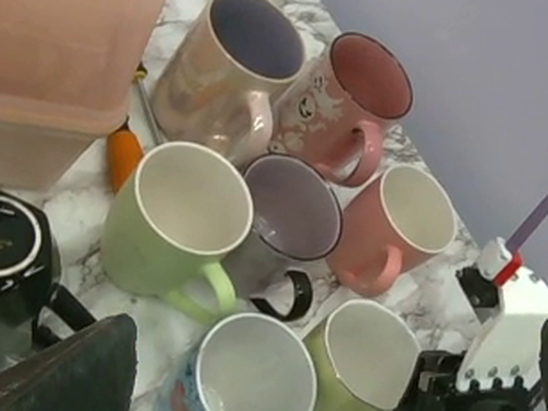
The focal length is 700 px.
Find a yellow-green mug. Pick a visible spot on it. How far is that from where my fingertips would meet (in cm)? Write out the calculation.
Where the fingertips would meet: pixel (337, 333), depth ≈ 14.9 cm
Yellow-green mug: pixel (178, 214), depth ≈ 47.8 cm
Forward = object depth − fingertip depth = 47.8 − 14.9 = 32.9 cm
Right of the fingertips ≈ -12.4 cm
Down from the fingertips ≈ -4.0 cm
Distance = √(forward² + right² + down²) = √(32.9² + (-12.4)² + (-4.0)²) = 35.4 cm
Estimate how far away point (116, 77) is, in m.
0.393
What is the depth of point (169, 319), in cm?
51.4
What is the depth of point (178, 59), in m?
0.534
